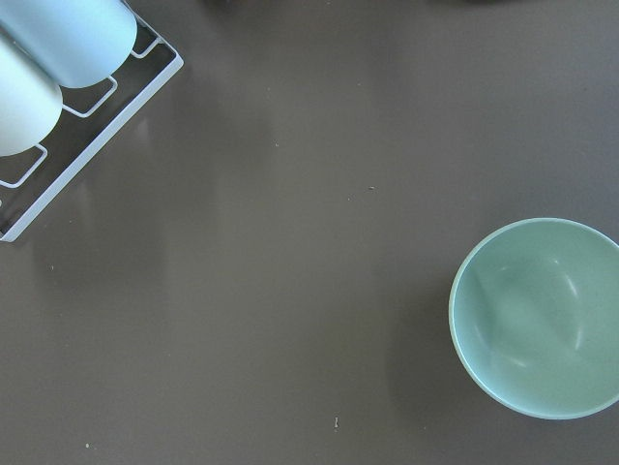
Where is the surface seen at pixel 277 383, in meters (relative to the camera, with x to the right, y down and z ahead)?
(-0.027, 0.121, 0.369)

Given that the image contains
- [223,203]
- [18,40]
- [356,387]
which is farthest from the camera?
[223,203]

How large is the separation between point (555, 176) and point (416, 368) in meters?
0.195

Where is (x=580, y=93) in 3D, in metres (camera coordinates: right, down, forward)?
(0.228, -0.119, 0.378)

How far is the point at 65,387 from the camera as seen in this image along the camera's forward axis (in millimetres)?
383

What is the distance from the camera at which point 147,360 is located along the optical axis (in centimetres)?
38.0

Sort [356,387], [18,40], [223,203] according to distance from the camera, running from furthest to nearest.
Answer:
[223,203] → [356,387] → [18,40]

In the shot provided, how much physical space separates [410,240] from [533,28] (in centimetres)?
21.4

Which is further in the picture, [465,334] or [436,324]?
[436,324]

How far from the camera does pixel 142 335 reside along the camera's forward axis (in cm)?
38.3

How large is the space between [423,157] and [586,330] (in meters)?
0.185

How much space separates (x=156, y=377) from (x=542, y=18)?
45.1 centimetres

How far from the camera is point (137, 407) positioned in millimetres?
376

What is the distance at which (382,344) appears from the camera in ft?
1.201

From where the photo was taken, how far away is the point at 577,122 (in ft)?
1.230

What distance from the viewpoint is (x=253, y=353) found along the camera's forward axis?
37.4cm

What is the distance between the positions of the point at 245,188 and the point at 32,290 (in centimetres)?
20.9

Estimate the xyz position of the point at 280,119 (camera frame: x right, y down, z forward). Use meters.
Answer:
(-0.026, -0.102, 0.397)

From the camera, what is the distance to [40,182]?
40.6cm

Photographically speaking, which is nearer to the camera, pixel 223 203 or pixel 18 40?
pixel 18 40

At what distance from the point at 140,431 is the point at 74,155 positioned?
9.75 inches

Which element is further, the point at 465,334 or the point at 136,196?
the point at 136,196

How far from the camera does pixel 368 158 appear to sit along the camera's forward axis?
0.386m
